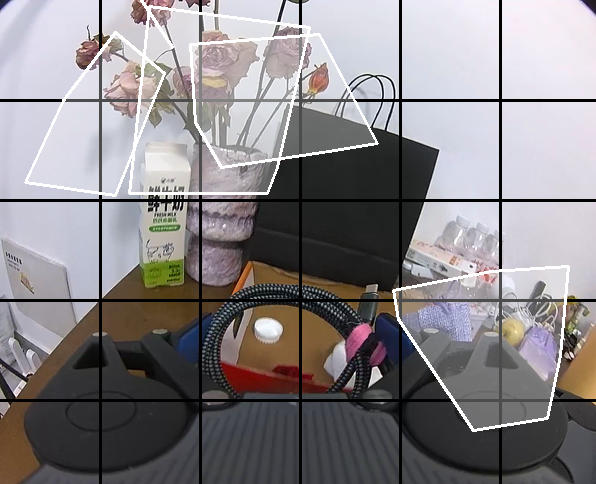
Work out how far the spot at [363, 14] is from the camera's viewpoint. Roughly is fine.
Approximately 38 cm.
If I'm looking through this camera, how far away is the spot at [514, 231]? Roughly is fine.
I'd say 53 cm.
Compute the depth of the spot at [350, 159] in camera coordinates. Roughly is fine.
39 cm from the camera.
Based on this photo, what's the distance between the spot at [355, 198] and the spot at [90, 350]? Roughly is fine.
39 cm or so.
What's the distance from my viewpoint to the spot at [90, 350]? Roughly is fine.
Around 7 cm.
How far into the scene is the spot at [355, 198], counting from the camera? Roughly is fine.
The depth is 41 cm.
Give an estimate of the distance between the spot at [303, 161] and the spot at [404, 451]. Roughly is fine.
Approximately 40 cm.
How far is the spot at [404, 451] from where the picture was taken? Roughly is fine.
Somewhere near 4 cm.
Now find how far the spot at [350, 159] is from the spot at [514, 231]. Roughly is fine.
I get 49 cm.
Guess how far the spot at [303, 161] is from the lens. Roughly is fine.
I'd estimate 40 cm.
